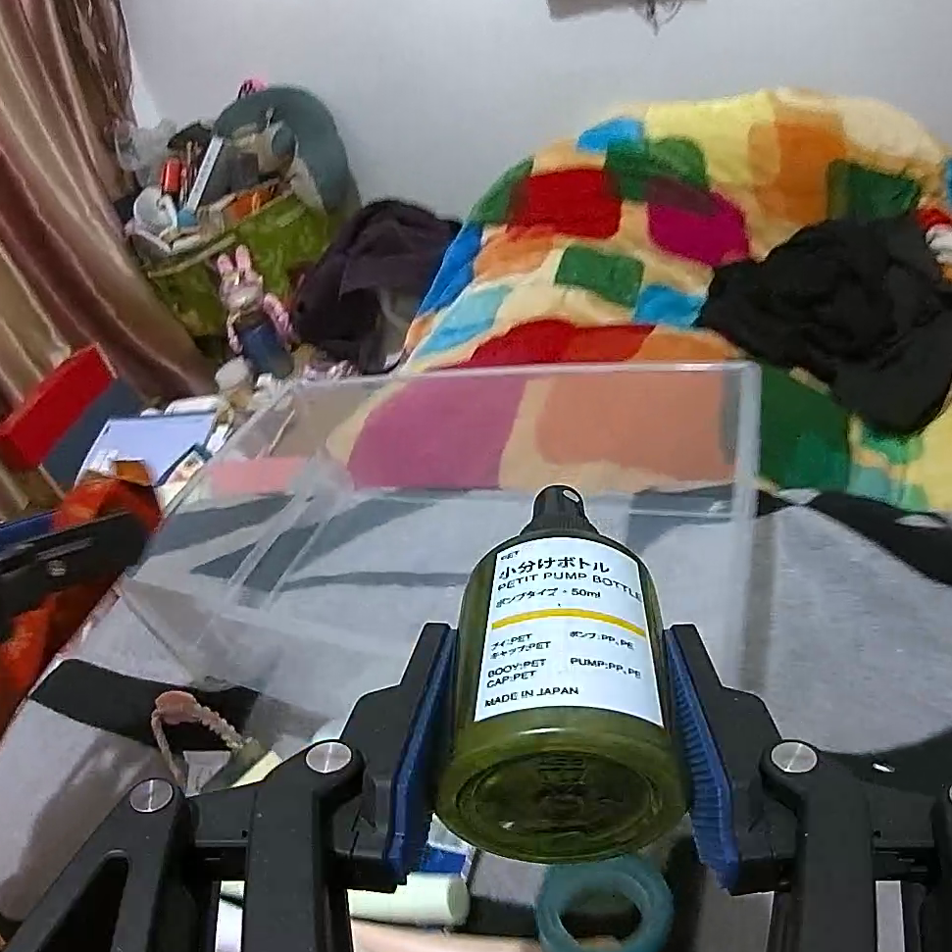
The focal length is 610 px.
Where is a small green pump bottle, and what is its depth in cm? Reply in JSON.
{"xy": [563, 766], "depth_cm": 8.1}
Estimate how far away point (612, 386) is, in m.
0.27
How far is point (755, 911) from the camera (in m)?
0.15
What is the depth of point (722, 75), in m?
1.27
